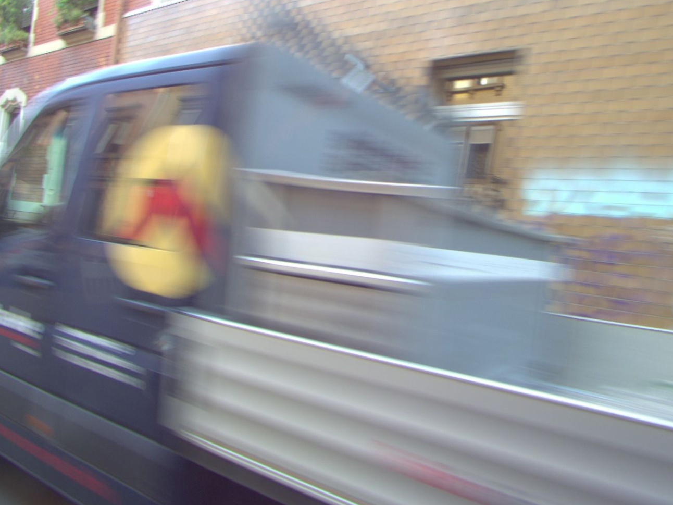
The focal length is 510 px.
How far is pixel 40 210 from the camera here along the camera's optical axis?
243 centimetres

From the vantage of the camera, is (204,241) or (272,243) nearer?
(272,243)

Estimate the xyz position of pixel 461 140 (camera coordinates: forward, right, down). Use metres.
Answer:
(3.20, 0.79, -0.68)

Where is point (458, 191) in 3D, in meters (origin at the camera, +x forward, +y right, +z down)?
(3.21, 0.78, -0.37)

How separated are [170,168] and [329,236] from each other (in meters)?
0.89

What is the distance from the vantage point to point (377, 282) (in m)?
1.49

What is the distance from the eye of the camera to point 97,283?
7.16 feet

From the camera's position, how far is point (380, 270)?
1524 mm

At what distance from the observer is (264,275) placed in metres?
1.63

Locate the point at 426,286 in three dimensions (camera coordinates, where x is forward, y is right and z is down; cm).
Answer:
(142, 25, 9)

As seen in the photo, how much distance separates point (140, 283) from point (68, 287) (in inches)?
19.4

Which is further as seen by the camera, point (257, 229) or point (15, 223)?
point (15, 223)

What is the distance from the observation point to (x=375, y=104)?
241cm

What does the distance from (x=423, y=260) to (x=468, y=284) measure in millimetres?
469

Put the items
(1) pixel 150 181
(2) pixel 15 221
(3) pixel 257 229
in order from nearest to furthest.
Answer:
1. (3) pixel 257 229
2. (1) pixel 150 181
3. (2) pixel 15 221

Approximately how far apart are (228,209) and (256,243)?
0.34m

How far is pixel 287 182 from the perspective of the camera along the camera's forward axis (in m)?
1.70

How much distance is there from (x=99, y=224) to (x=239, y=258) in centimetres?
83

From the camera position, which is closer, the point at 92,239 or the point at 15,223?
the point at 92,239

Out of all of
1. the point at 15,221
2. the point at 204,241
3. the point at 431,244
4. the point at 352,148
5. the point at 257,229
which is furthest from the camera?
the point at 15,221

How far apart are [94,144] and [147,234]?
0.60 m

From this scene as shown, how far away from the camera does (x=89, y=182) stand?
2.35m

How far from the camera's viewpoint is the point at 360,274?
1.53 m
